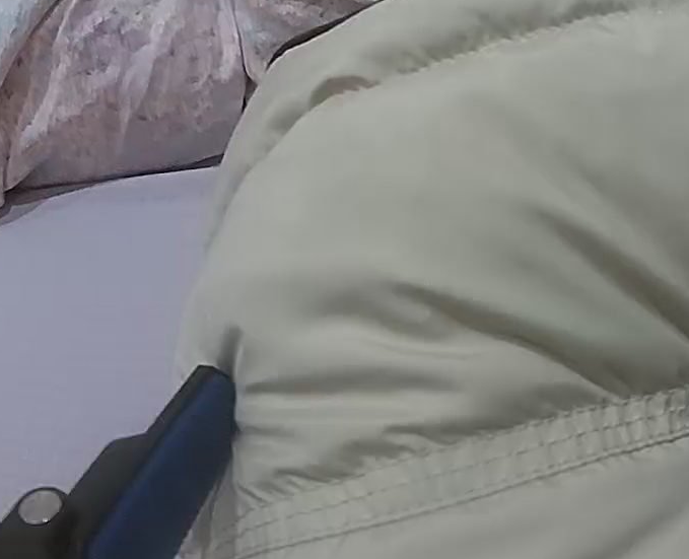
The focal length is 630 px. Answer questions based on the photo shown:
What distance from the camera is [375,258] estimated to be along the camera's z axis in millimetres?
99

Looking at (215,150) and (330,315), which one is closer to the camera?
(330,315)

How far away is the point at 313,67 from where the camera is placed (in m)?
0.13

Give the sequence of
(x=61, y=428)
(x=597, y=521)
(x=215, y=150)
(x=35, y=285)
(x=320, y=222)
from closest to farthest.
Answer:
(x=597, y=521) → (x=320, y=222) → (x=61, y=428) → (x=35, y=285) → (x=215, y=150)

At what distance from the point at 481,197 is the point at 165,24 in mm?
252

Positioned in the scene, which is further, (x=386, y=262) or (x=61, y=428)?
(x=61, y=428)

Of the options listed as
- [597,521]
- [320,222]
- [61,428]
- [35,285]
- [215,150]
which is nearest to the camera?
[597,521]

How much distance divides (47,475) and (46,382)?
3.9cm

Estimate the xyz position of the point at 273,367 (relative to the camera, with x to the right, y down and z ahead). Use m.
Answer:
(-0.012, 0.015, 0.105)

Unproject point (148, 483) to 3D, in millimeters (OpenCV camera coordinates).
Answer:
(-30, 30, 88)

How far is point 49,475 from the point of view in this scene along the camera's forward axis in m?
0.18

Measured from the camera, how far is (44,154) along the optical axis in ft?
1.02

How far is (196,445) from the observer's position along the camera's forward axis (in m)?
0.10

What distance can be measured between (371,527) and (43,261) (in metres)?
0.21

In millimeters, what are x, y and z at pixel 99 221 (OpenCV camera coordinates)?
(-116, -23, 278)

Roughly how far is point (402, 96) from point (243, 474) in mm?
73

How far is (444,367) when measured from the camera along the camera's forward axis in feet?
0.31

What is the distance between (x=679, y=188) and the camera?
0.300ft

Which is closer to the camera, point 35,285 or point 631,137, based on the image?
point 631,137

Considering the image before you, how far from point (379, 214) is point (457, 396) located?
32 millimetres

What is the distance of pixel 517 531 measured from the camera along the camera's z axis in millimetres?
86

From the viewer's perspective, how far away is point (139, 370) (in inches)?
8.31

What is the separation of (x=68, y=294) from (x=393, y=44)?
180 millimetres
